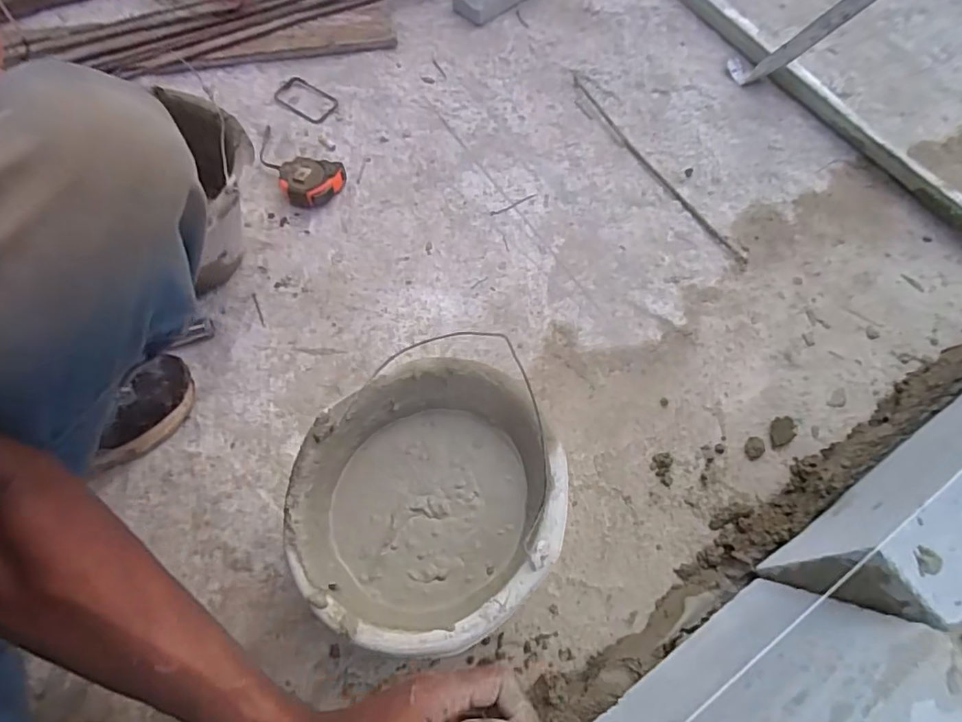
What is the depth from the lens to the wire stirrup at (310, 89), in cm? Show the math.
Edge pixels: (280, 85), (332, 115)
Actual size across the view ≈ 9.9 cm
Size in the image = sqrt((332 - 280)^2 + (115 - 85)^2) = 60 px
Focal length ≈ 550 px
Distance from the camera = focal length * actual size / size in the image = 550 * 9.9 / 60 = 90.8 cm
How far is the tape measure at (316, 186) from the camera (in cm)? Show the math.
Edge pixels: (278, 180), (346, 180)
Actual size across the view ≈ 10.1 cm
Size in the image = 346 - 278 = 68 px
Distance from the camera = focal length * actual size / size in the image = 550 * 10.1 / 68 = 81.7 cm
